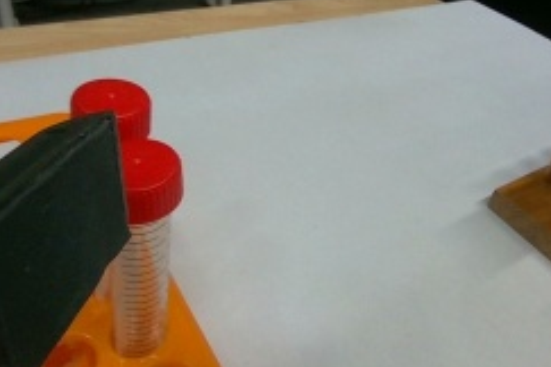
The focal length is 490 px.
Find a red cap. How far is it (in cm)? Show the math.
Pixel: (150, 159)
Edge pixels: (149, 141), (156, 218)
Size in the image = sqrt((156 - 149)^2 + (218 - 141)^2) = 77 px
Real size: about 2.0 cm
Depth = focal length * real size / size in the image = 490 * 2.0 / 77 = 12.7 cm
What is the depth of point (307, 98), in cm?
38.7
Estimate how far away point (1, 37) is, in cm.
42.2
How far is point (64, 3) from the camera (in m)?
1.814
